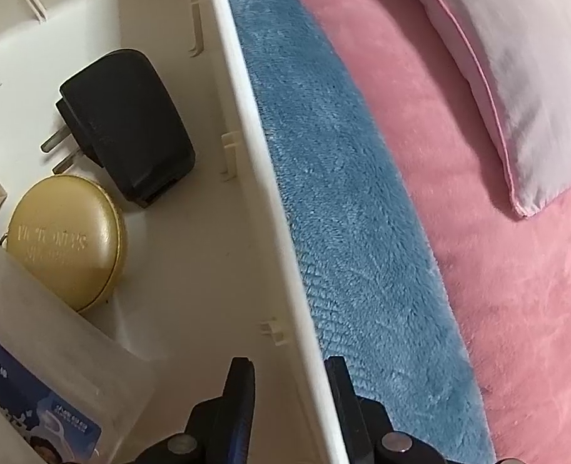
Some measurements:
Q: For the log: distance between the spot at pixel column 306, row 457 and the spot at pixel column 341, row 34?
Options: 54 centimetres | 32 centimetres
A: 32 centimetres
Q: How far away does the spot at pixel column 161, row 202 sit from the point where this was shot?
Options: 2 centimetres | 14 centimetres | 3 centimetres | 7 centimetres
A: 14 centimetres
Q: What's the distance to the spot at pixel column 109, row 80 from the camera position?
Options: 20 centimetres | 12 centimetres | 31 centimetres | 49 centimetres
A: 12 centimetres
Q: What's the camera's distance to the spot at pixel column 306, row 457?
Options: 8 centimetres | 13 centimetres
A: 13 centimetres
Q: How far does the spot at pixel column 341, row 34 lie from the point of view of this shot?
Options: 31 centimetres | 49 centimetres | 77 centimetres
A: 31 centimetres
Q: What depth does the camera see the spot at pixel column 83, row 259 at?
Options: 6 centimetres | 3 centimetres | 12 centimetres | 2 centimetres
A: 12 centimetres
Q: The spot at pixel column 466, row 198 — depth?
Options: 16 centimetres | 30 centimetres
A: 30 centimetres
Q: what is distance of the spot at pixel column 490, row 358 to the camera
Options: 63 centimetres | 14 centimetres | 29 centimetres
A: 29 centimetres
